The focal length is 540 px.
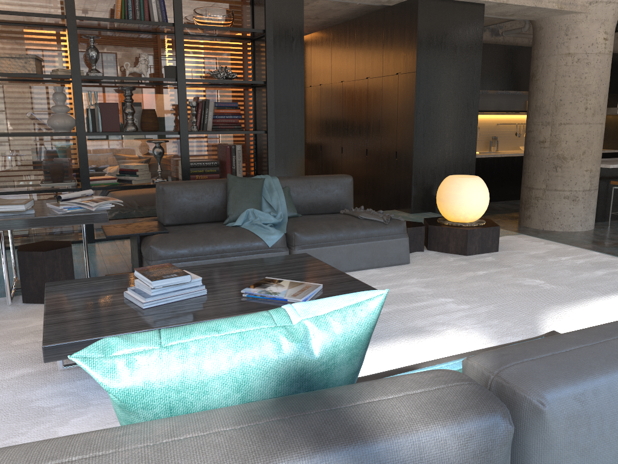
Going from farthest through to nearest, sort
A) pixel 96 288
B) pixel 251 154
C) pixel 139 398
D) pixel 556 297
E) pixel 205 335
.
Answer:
pixel 251 154
pixel 556 297
pixel 96 288
pixel 205 335
pixel 139 398

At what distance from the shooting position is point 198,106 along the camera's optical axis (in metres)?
5.60

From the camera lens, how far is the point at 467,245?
4.56 metres

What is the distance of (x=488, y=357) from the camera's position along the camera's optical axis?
1039 mm

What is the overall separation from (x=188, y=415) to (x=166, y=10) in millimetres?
5602

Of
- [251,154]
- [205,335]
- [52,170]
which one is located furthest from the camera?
[251,154]

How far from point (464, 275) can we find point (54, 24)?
4.45 metres

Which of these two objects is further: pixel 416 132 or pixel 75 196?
pixel 416 132

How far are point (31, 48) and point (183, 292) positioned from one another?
396cm

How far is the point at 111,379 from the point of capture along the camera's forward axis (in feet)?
2.76

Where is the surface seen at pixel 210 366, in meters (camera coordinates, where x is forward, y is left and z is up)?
(0.88, 0.16, -0.22)

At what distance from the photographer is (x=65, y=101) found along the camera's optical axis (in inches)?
205

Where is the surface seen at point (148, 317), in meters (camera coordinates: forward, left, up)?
(2.28, 0.69, -0.36)

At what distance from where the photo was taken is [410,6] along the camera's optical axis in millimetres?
6387

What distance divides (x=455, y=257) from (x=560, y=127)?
4.25m

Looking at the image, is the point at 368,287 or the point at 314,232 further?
the point at 314,232

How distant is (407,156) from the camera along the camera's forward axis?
6.70 meters

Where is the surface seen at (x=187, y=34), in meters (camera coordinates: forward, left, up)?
(5.74, 1.30, 2.11)

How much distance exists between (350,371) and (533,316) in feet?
8.31

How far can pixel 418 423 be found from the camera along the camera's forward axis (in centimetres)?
82

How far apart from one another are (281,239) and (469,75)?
4183 millimetres

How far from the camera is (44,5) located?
5154 millimetres
